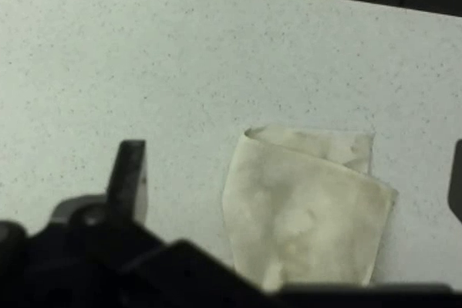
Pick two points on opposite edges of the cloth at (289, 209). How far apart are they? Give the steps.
True size ≈ 14.4 cm
Endpoints: (223, 203), (387, 219)
Size in the image = √((387 - 223)² + (219 - 203)²) = 165 px
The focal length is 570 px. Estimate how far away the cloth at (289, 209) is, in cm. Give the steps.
Depth = focal length · true size / size in the image = 570 · 14.4 / 165 = 49.7 cm
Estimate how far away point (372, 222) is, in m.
0.491
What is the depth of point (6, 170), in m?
0.516
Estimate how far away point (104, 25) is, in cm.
50.6
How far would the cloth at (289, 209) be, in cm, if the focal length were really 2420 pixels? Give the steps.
Depth = focal length · true size / size in the image = 2420 · 14.4 / 165 = 211.2 cm
